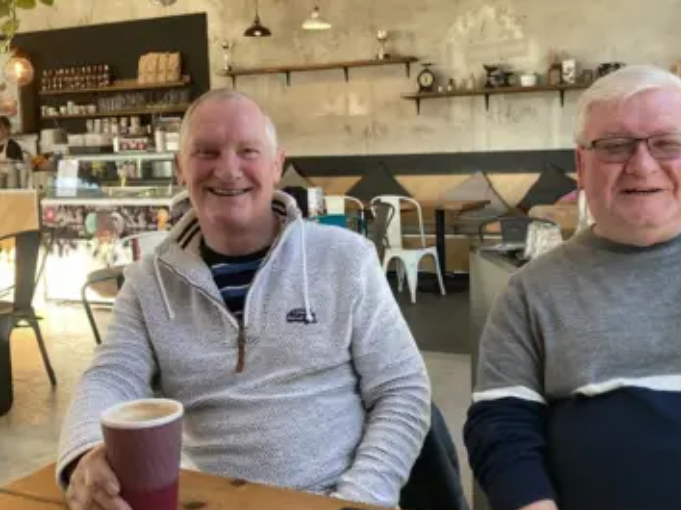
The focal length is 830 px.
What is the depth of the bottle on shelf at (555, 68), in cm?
855.1
